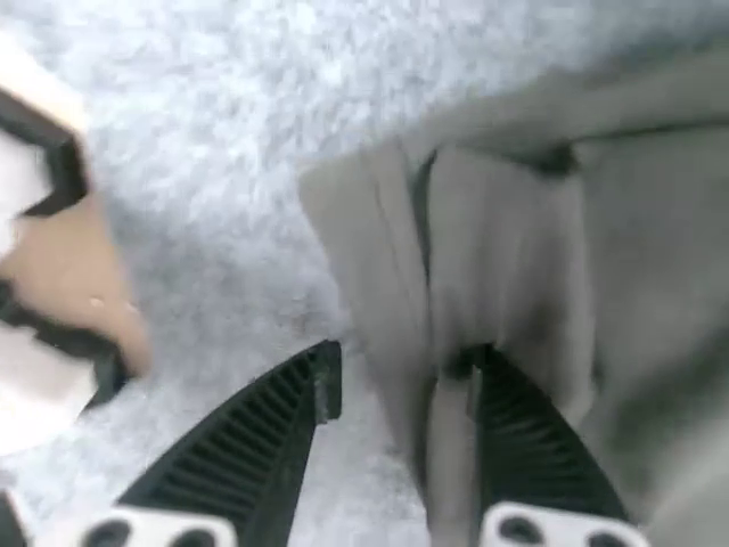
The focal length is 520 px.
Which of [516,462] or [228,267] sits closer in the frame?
[516,462]

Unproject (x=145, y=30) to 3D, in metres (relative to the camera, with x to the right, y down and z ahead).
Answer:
(-0.042, -0.047, 0.102)

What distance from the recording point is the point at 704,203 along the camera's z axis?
0.108 meters

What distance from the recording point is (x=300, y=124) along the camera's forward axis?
0.364 feet

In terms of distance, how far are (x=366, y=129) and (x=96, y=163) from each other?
0.202ft

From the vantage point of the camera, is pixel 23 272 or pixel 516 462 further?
pixel 23 272

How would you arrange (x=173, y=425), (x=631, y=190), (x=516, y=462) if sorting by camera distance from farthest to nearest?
(x=173, y=425), (x=631, y=190), (x=516, y=462)

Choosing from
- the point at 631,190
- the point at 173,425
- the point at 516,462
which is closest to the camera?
the point at 516,462

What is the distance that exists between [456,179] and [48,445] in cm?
15.2

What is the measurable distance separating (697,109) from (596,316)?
0.052 metres

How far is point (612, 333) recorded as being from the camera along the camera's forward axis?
0.132 m

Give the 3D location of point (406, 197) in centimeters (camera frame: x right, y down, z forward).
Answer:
(1.1, -1.6, 11.9)

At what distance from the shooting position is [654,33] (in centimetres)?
9.8

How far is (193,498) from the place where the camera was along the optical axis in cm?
8.2

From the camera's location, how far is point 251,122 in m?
0.111

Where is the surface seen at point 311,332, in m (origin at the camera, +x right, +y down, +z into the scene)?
(-0.013, 0.017, 0.139)

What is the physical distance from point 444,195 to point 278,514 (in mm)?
74

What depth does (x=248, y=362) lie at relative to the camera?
14.5 centimetres

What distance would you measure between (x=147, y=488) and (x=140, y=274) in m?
0.064

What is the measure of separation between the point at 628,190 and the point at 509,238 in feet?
0.088

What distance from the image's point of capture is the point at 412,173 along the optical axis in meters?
0.116

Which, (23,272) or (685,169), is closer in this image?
(685,169)

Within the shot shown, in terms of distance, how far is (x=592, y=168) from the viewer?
113mm
